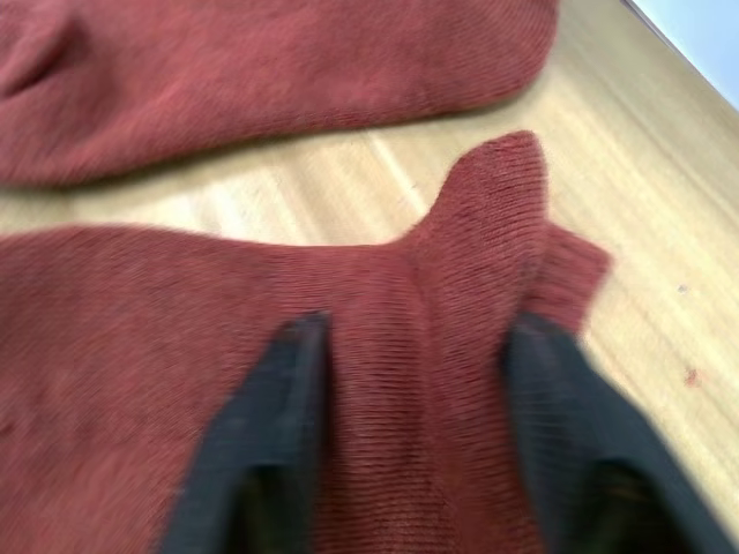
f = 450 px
estimated depth of the spot at pixel (x=173, y=240):
3.9 in
the spot at pixel (x=208, y=226) depth value:
4.9 in
deeper of the spot at pixel (x=557, y=477) and the spot at pixel (x=281, y=254):
The spot at pixel (x=281, y=254)
est. distance the spot at pixel (x=173, y=240) to the spot at pixel (x=208, y=226):
1.0 in
sensor-to-spot at pixel (x=89, y=331) distance:
3.6 in
lens-to-spot at pixel (x=392, y=483) distance:
3.4 in
spatial distance the spot at pixel (x=557, y=477) to the spot at pixel (x=89, y=331):
3.6 in
the spot at pixel (x=255, y=426) depth (from camera):
2.6 in
